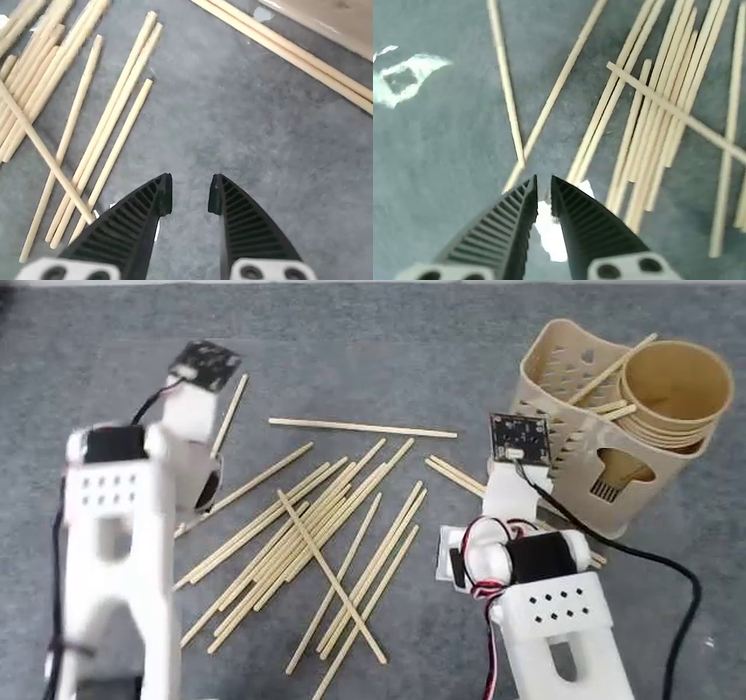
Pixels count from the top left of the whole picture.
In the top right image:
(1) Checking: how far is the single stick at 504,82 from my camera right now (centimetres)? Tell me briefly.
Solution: Relative to the camera, the single stick at 504,82 sits at a depth of 18.0 centimetres.
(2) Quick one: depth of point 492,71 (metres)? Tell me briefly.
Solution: Seen from the camera, point 492,71 lies at a depth of 0.178 metres.
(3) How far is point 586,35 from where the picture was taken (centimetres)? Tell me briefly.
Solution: Relative to the camera, point 586,35 sits at a depth of 16.6 centimetres.
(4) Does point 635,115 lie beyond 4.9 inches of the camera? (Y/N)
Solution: Y
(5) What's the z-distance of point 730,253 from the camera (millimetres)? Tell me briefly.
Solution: Looking through the camera, point 730,253 is about 220 millimetres away.
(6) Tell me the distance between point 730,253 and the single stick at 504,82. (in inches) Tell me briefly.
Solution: Going straight from point 730,253 to the single stick at 504,82 covers 9.0 inches.
